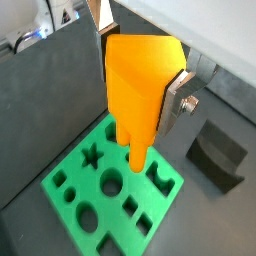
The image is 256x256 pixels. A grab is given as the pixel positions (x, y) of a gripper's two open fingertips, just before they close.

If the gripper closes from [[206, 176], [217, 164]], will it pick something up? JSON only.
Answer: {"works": true}

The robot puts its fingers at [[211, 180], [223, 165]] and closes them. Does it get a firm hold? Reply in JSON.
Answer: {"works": true}

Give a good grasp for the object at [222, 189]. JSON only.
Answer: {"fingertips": [[215, 158], [218, 188]]}

